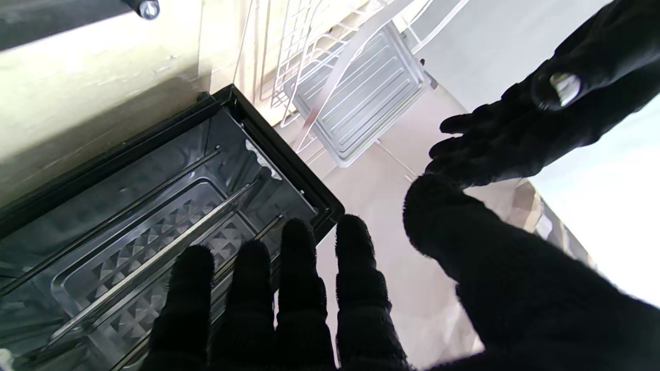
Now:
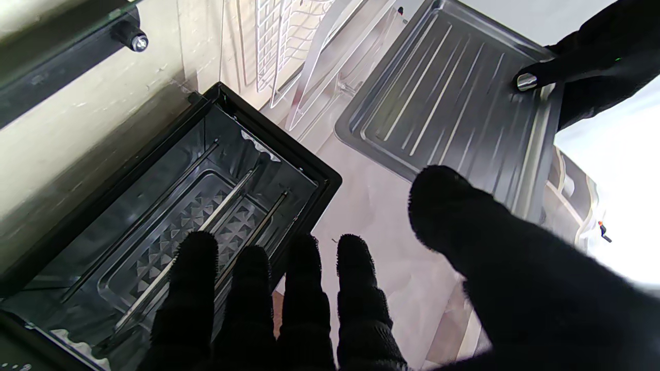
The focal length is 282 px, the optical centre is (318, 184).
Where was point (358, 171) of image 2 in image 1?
[360, 209]
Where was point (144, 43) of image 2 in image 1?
[154, 11]
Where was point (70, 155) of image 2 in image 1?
[49, 126]
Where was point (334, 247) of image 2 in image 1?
hidden
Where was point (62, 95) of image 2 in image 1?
[51, 54]
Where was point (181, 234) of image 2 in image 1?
[159, 240]
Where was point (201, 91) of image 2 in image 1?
[211, 92]
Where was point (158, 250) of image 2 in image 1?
[130, 254]
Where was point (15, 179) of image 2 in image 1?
out of view
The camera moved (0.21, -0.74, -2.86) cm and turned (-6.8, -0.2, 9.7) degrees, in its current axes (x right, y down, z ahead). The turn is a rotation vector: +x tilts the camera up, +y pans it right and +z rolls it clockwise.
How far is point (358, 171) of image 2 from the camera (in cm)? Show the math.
Match in image 1: (360, 209)
Lens distortion: small
With the camera's turn undone = (360, 209) rotated by (6.8, 0.2, -9.7) degrees = (362, 168)
Shift in x = 362 - 358 = 4 px, too small to triangulate
Estimated depth ≈ 68.1 cm
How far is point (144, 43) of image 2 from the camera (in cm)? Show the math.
Match in image 1: (154, 11)
Lens distortion: small
With the camera's turn undone = (154, 11) rotated by (6.8, 0.2, -9.7) degrees = (111, -5)
Shift in y = -5 - 43 = -48 px
Pixels from centre = -5 - 184 = -189 px
Depth = (focal length × move down - pixels from centre × move ahead) / shift = (282 × (-0.74) - (-189) × (-2.86)) / (-48) = (-208.68 - 540.54) / (-48) = -749.22 / (-48) = 15.6 cm
